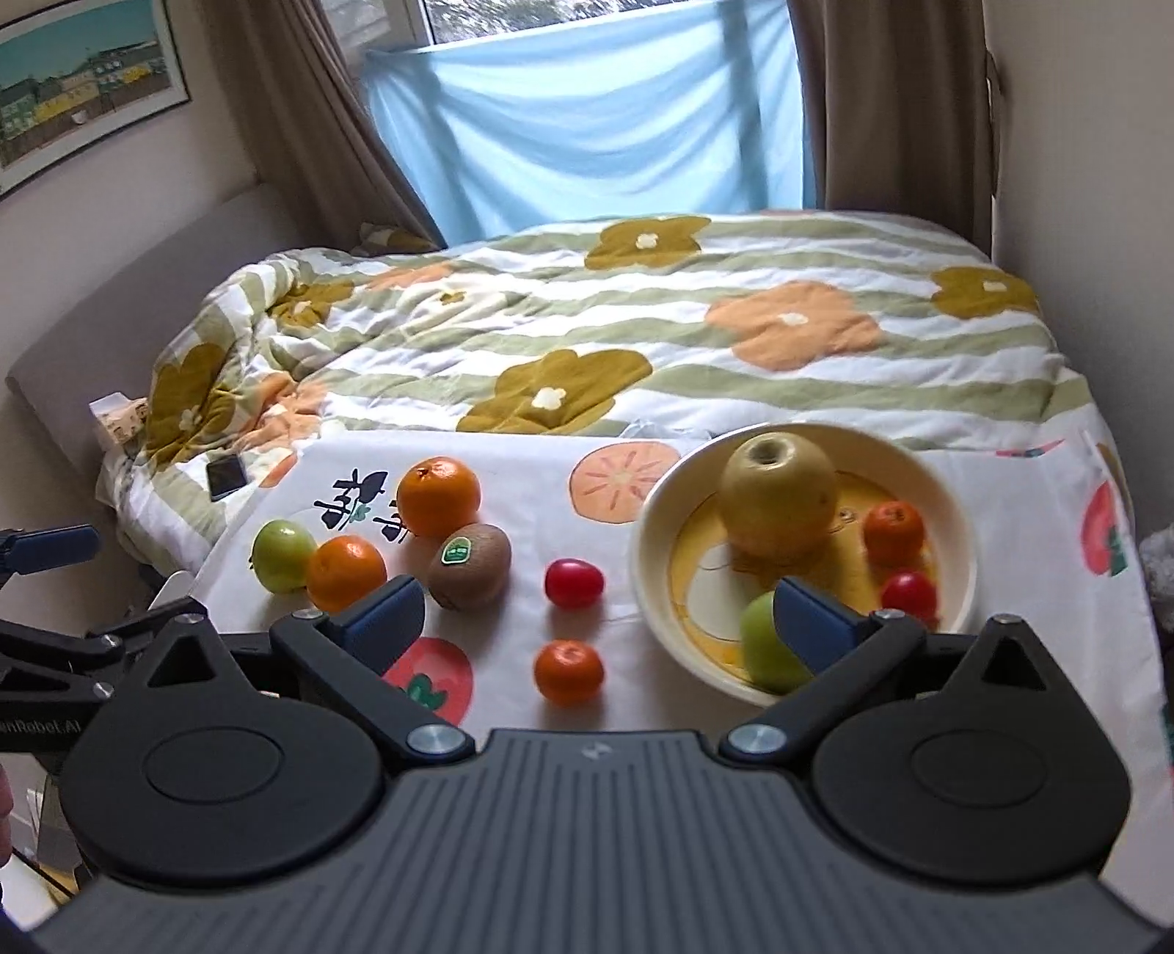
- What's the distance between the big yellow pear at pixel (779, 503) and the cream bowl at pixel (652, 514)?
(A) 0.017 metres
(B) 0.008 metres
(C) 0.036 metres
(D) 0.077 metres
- D
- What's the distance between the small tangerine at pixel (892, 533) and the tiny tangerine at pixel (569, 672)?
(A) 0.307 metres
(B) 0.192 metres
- B
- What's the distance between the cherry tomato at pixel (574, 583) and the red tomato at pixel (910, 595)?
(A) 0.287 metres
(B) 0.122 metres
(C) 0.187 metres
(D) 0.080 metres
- C
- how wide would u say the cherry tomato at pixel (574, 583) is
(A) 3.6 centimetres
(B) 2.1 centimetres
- A
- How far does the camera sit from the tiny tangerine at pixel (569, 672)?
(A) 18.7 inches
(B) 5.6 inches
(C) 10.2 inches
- C
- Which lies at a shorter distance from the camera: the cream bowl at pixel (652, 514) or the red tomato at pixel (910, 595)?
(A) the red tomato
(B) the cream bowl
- A
